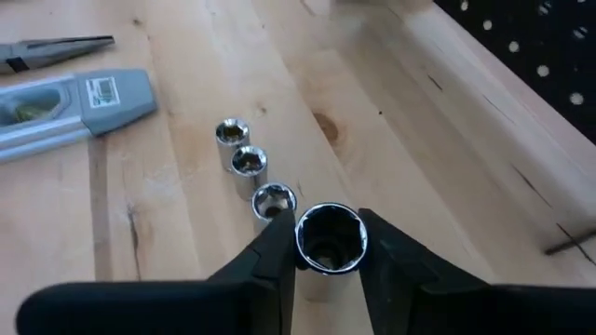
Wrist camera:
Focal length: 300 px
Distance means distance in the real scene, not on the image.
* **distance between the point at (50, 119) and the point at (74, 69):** 6 cm
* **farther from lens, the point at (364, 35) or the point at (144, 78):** the point at (364, 35)
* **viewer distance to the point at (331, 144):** 18 cm
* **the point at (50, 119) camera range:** 16 cm
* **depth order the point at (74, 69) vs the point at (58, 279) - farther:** the point at (74, 69)
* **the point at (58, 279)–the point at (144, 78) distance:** 12 cm
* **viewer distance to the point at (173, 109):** 19 cm
